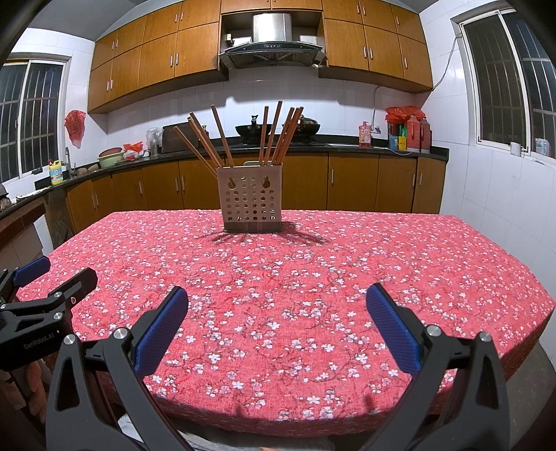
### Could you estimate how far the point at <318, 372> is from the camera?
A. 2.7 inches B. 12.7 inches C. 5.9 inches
C. 5.9 inches

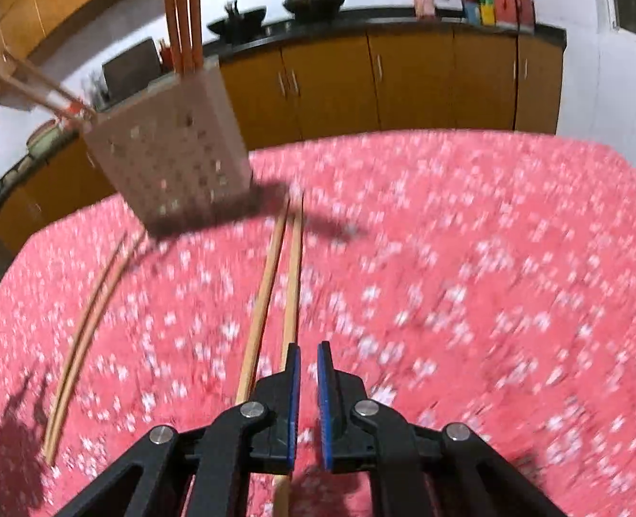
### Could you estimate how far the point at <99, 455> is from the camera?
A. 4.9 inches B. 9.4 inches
A. 4.9 inches

